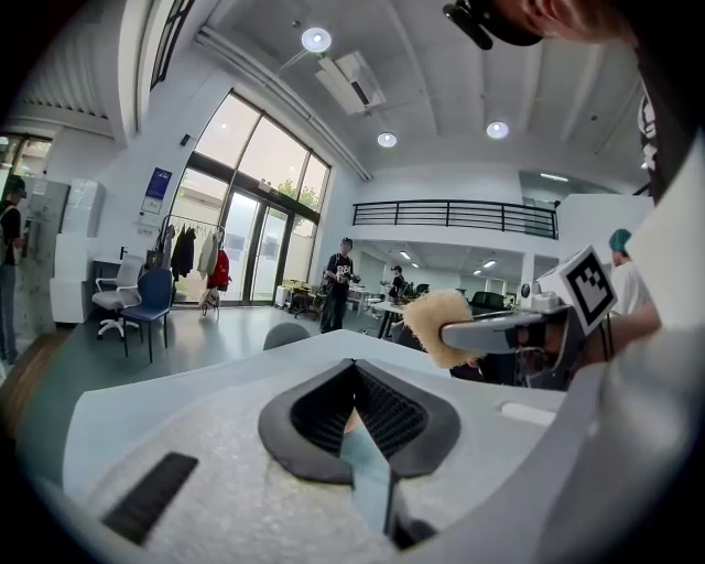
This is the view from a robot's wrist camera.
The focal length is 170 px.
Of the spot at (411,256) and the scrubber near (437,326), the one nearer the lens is the scrubber near (437,326).
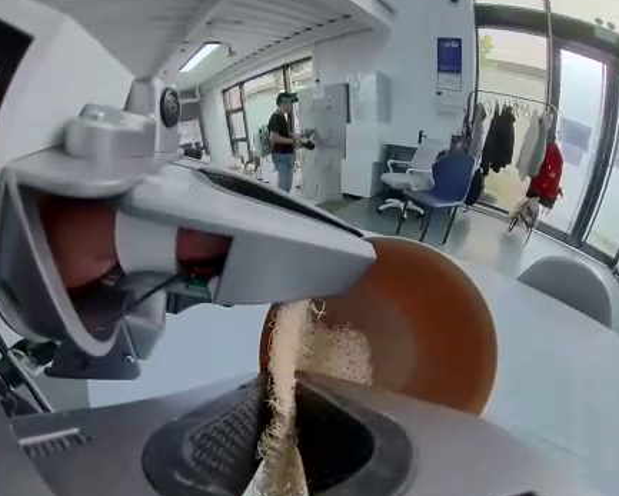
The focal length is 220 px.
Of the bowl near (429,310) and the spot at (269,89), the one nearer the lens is the bowl near (429,310).
